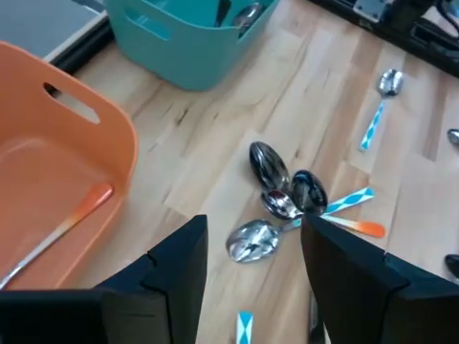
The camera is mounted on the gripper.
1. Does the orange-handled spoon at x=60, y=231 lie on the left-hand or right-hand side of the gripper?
left
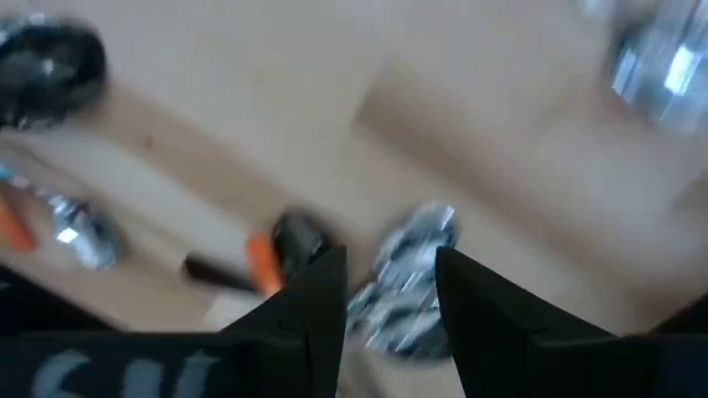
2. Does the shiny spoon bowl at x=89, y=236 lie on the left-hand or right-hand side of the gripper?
left
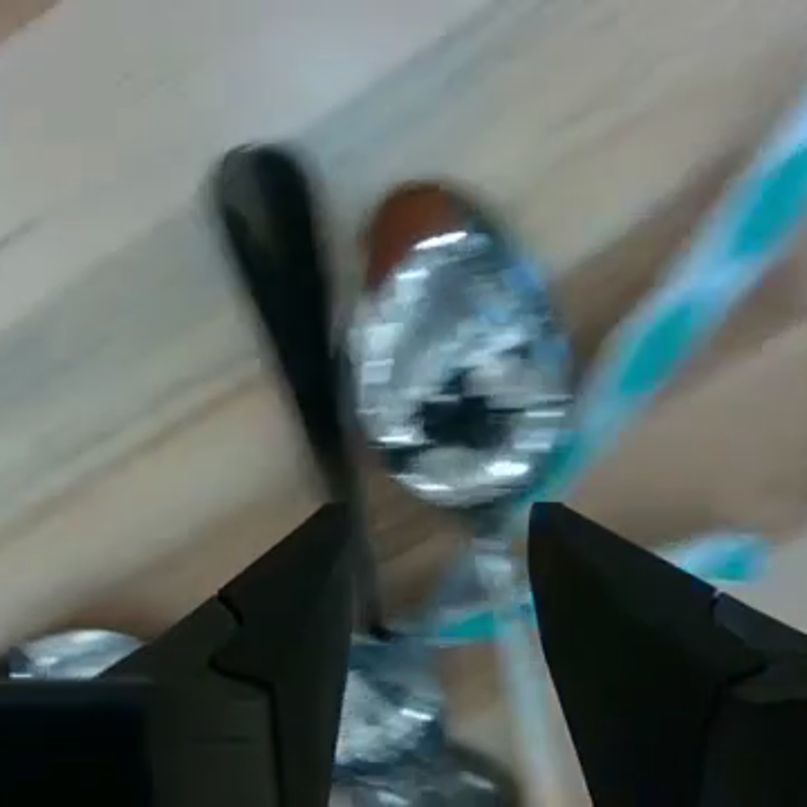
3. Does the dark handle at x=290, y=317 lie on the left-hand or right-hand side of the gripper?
left
